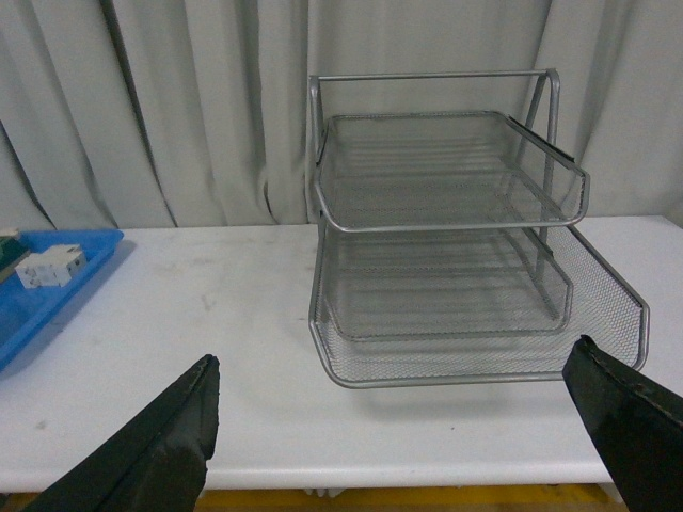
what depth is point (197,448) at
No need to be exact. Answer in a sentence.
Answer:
The distance between the lens and point (197,448) is 84 millimeters.
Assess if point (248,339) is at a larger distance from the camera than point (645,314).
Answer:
Yes.
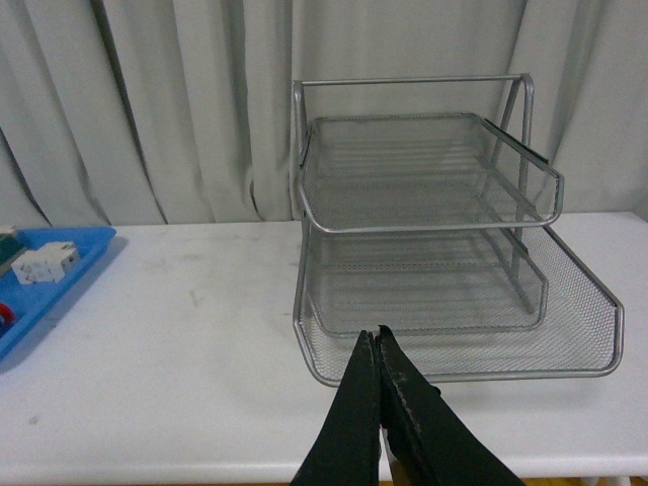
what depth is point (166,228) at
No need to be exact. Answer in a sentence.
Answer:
The distance between the lens and point (166,228) is 724 millimeters.
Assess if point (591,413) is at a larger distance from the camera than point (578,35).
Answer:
No.
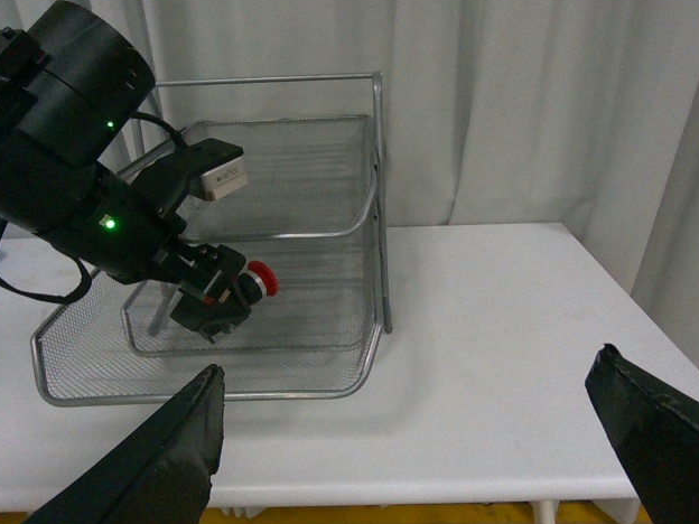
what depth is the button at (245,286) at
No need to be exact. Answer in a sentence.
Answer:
The distance between the lens and the button at (245,286) is 374 millimeters.
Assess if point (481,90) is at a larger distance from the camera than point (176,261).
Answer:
Yes.
